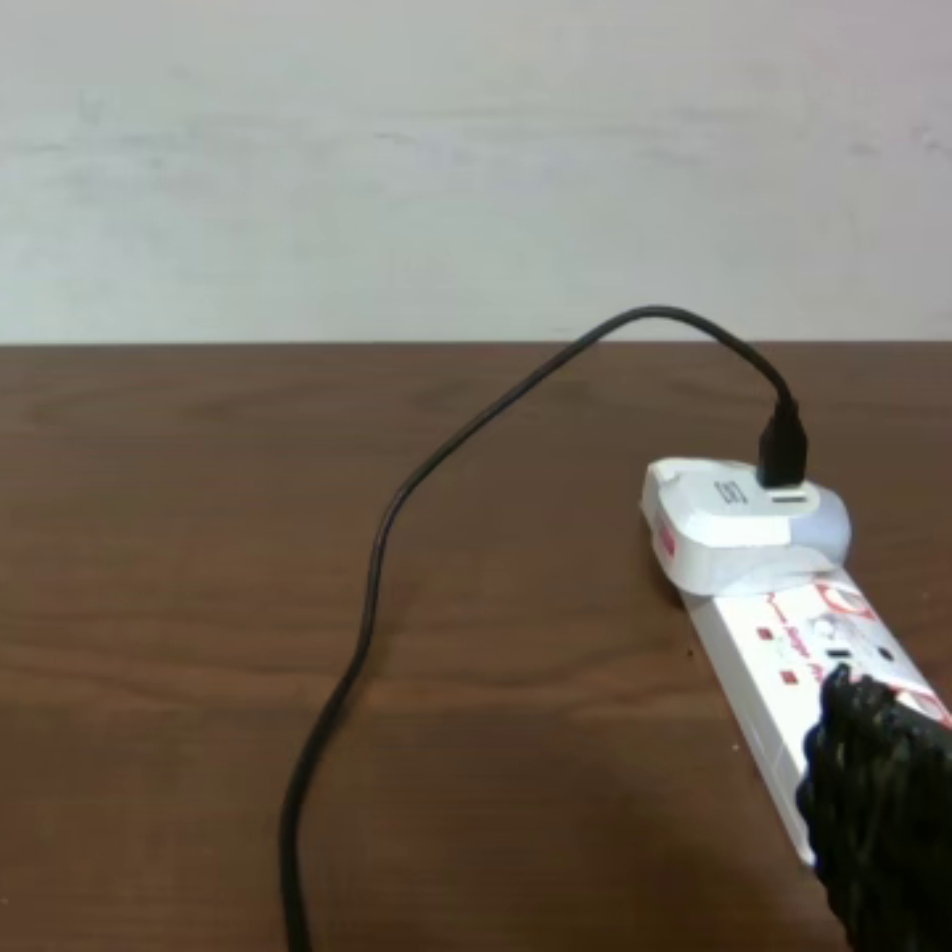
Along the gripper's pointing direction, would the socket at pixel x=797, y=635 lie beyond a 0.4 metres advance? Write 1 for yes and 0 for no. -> 0
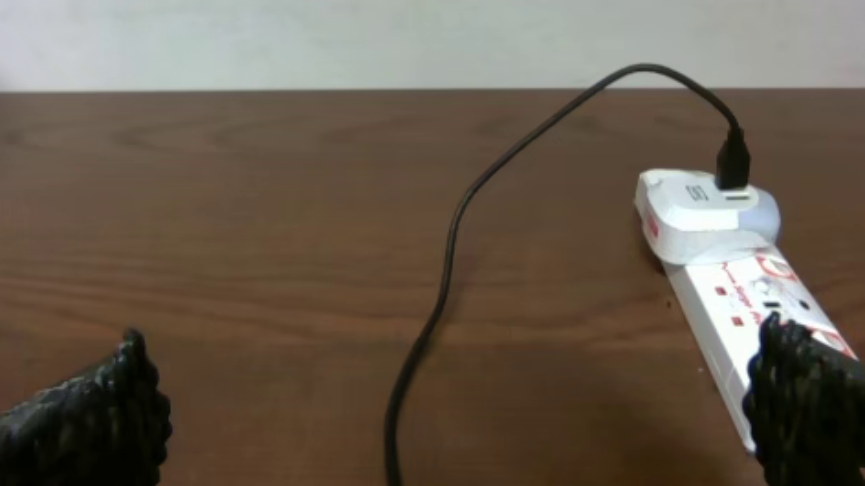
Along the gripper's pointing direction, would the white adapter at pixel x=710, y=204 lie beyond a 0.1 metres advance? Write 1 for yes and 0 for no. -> 1
